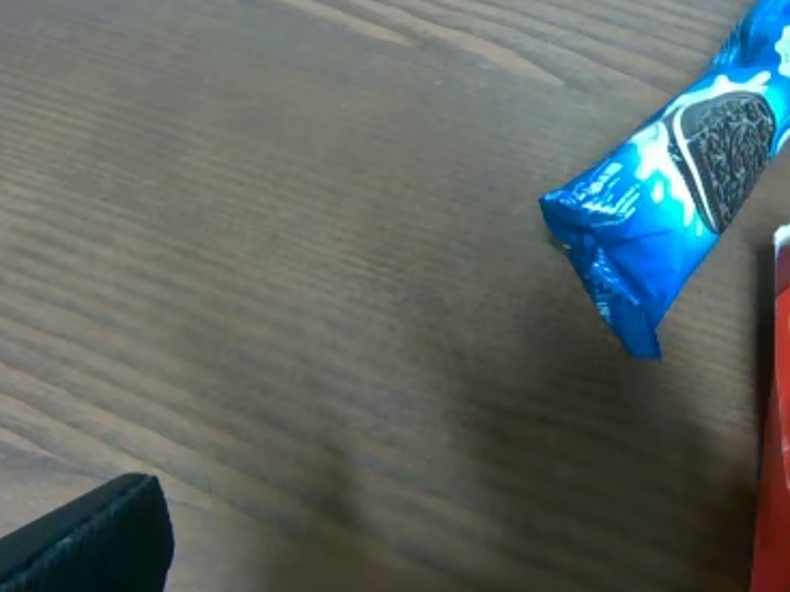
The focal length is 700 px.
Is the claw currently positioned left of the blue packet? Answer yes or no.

yes

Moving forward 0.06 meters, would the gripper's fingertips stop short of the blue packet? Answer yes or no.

yes

